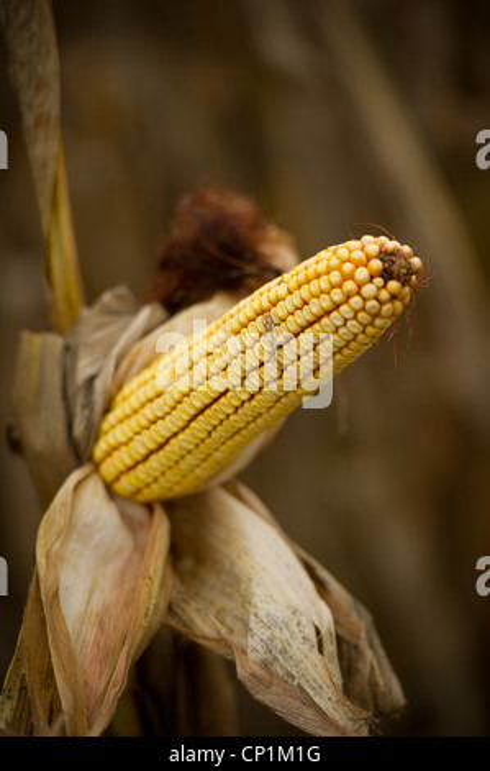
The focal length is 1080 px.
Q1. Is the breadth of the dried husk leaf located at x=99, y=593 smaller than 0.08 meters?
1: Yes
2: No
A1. 1

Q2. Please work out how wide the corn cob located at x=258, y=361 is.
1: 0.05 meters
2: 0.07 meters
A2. 1

